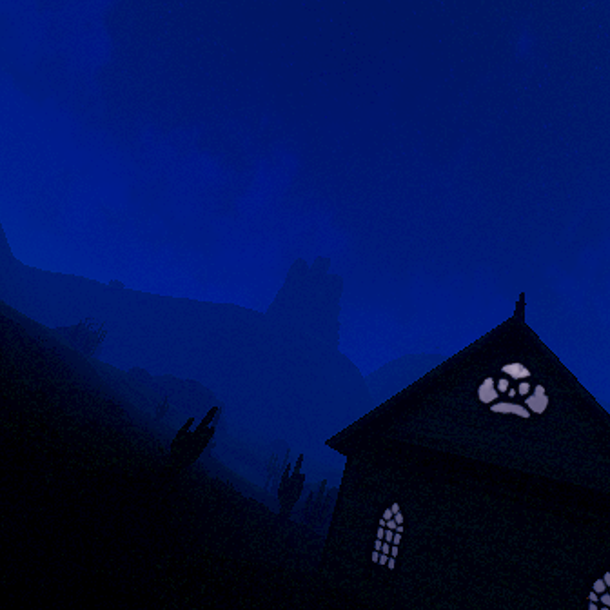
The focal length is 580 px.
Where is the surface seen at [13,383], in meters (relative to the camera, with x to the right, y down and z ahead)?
(-10.91, 2.83, 21.85)

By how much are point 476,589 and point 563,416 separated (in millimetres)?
5467

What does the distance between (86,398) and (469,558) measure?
2401cm

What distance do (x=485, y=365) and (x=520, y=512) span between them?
4.48 meters

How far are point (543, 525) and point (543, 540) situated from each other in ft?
1.19

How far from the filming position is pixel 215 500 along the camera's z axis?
25.9 m

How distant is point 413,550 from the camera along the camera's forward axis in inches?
751

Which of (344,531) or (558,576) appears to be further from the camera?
(344,531)

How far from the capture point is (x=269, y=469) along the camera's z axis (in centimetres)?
7032

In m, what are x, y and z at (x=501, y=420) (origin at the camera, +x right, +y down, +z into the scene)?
(6.13, 3.45, 19.31)

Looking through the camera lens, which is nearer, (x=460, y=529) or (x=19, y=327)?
(x=460, y=529)

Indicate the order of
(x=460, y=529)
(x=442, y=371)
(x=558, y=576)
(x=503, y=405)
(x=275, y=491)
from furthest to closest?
1. (x=275, y=491)
2. (x=503, y=405)
3. (x=442, y=371)
4. (x=460, y=529)
5. (x=558, y=576)

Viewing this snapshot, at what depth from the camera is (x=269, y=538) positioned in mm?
27638

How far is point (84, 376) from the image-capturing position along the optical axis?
49.1m

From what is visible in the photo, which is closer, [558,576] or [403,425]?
[558,576]

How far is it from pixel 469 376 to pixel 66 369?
30.0 m

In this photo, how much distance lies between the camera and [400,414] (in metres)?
21.0

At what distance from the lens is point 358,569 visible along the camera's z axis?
19.6 meters

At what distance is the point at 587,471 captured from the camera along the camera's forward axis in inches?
693

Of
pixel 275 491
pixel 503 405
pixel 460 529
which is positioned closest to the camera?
pixel 460 529

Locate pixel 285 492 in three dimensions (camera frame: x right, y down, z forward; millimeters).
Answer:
(-1144, 9989, 33690)

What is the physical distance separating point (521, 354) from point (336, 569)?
29.7 feet

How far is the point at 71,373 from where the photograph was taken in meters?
40.9
